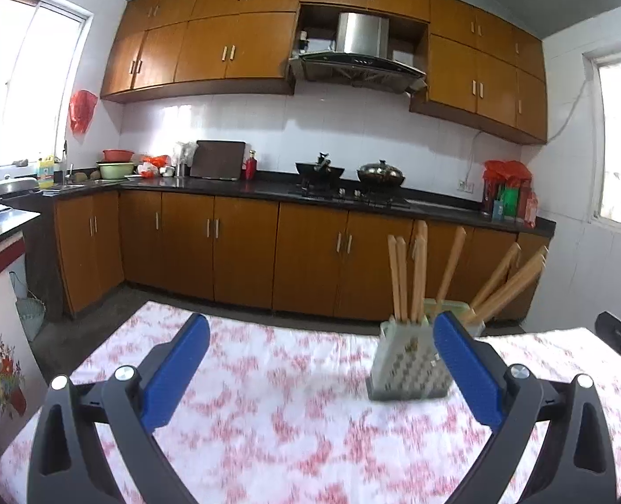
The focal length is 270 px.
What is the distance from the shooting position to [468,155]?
1852mm

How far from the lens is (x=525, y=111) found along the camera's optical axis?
53.61 inches

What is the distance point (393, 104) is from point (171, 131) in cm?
182.1

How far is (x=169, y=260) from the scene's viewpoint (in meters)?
1.62

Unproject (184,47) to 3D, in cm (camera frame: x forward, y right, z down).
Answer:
(138.0, -92.4, -143.8)

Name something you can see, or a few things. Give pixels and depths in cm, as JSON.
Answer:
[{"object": "tablecloth", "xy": [280, 430], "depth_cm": 28.6}, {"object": "floor", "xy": [156, 295], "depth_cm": 171.1}]

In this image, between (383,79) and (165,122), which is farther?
(165,122)

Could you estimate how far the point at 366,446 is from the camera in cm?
26.8

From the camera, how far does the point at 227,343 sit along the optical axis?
443mm

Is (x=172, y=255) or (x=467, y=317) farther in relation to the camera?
(x=172, y=255)

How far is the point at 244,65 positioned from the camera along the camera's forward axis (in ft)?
4.67

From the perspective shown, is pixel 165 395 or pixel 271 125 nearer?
pixel 165 395

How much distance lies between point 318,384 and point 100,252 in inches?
67.76

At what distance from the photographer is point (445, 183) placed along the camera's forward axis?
1.93 m

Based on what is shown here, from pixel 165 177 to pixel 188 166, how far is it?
8.32 inches

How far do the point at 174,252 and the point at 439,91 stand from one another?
201.8 centimetres

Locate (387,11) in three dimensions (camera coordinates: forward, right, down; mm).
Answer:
(1249, 503, -1631)

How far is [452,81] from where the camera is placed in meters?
1.37
